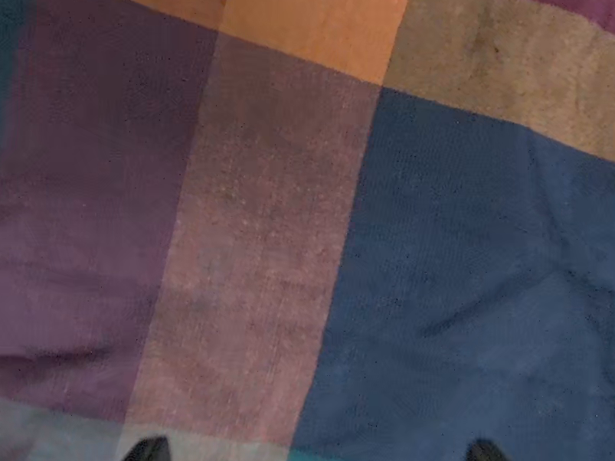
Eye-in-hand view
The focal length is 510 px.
What is the range offset of point 517,452 behind point 60,128? -> roughly 3.1cm
